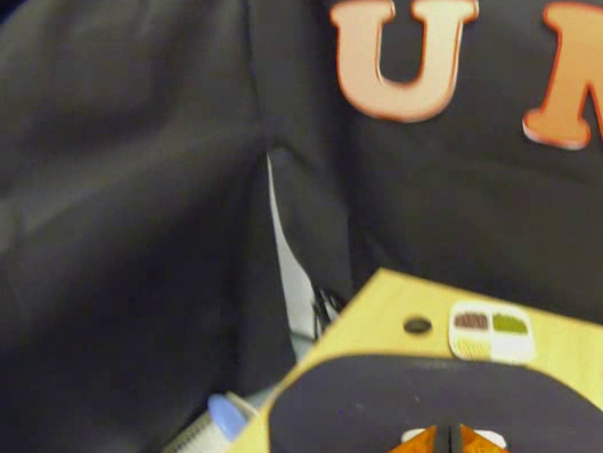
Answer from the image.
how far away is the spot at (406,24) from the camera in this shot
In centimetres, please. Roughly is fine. 61
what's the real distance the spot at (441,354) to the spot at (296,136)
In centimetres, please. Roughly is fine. 71
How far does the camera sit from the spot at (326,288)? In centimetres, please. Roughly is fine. 119
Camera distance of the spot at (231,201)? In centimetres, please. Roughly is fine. 97
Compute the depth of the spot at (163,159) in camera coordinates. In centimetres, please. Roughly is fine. 76
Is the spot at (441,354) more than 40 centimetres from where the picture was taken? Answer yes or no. Yes
